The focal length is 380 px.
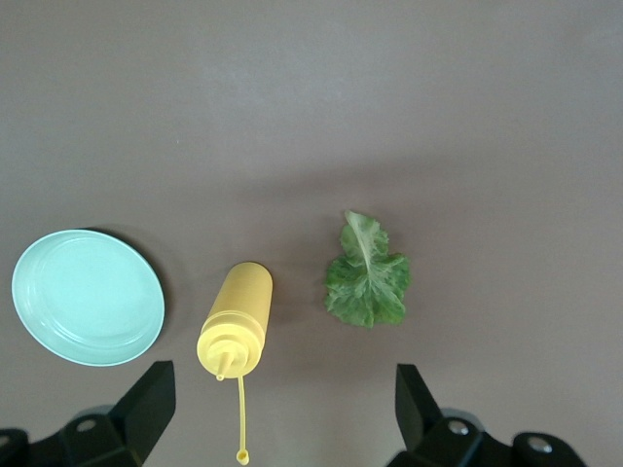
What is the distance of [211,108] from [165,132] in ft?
0.21

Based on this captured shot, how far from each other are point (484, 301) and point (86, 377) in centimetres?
59.3

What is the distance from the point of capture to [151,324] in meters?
0.52

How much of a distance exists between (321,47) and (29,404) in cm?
66.4

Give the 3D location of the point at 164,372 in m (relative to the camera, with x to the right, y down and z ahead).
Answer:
(-0.056, 0.051, 0.139)

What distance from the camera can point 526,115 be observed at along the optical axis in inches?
17.89

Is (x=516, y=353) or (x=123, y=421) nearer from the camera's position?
(x=123, y=421)

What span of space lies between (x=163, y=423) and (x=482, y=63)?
0.48 metres

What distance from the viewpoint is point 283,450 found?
0.60 meters

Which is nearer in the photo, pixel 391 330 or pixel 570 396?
pixel 391 330

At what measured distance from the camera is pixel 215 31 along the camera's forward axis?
1.396ft

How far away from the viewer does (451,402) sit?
576mm

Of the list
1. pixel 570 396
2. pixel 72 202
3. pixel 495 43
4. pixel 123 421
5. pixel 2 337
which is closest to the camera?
pixel 123 421

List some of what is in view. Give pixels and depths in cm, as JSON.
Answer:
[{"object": "lettuce leaf", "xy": [367, 277], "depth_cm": 49.6}]

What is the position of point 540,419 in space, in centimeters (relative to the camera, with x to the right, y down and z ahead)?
(35.7, 29.1, 58.7)

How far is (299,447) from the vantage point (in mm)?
599

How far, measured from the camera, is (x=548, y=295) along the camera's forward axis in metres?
0.53

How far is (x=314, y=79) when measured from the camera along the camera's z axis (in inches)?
17.36
